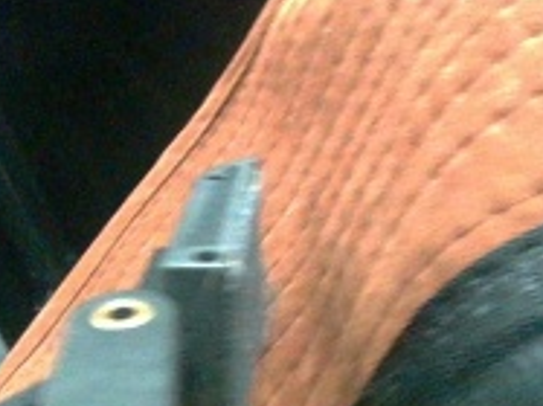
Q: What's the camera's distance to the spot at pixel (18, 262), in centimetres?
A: approximately 148.8 centimetres
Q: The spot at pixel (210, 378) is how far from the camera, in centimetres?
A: approximately 9.2 centimetres
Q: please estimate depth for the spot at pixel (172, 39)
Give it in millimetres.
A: approximately 1261 millimetres
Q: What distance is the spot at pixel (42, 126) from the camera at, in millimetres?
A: approximately 1403 millimetres
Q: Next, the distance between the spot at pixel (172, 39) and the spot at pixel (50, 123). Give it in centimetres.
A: approximately 35.3 centimetres
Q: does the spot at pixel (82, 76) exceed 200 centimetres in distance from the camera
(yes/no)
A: no
